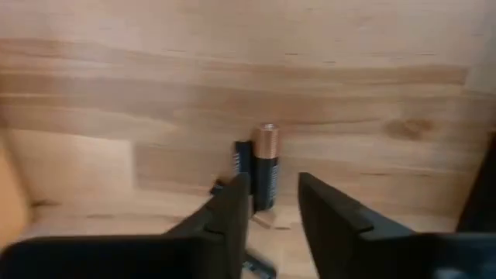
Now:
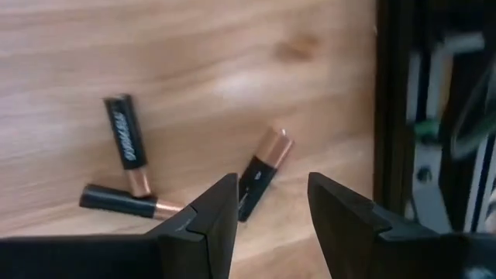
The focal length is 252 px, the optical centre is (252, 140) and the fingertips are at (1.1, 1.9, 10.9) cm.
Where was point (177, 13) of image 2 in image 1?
[321, 81]
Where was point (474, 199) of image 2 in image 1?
out of view
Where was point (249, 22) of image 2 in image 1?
[376, 98]
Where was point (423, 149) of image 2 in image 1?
out of view
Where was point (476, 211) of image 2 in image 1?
out of view
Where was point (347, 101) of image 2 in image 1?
[442, 183]
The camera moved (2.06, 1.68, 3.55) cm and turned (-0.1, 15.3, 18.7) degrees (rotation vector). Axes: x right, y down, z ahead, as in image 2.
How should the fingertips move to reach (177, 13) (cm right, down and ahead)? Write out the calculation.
Match in image 1: (321, 81)
Lens distortion: small
Without the rotation = (321, 81) rotated by (0.1, -15.3, -18.7) degrees = (231, 74)
Shift in y = 74 - 13 = 61 px
Pixels from centre = 74 - 140 = -66 px
Depth = (focal length × move down - pixels from centre × move ahead) / shift = (252 × 1.68 - (-66) × 3.55) / 61 = (423.36 - (-234.3)) / 61 = 657.66 / 61 = 10.8 cm
Right of the camera = (x - centre x) × depth / focal length = (177 - 252) × 10.8 / 252 = -3.2 cm
Down from the camera = (y - centre y) × depth / focal length = (13 - 140) × 10.8 / 252 = -5.4 cm
From the fingertips = (right, down, depth) - fingertips = (-3.2, -5.4, 10.8) - (1.1, 1.9, 10.9) = (-4.3, -7.3, -0.1) cm
Is that point where the fingertips would close? no
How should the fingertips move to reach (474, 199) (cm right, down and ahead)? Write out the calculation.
Match in image 1: out of view, so can't triangulate
Estimated depth ≈ 15.8 cm
Right of the camera ≈ 14.1 cm
Down from the camera ≈ 3.8 cm
From the fingertips = (right, down, depth) - fingertips = (14.1, 3.8, 15.8) - (1.1, 1.9, 10.9) = (13.0, 1.9, 4.9) cm
Is that point where the fingertips would close? no
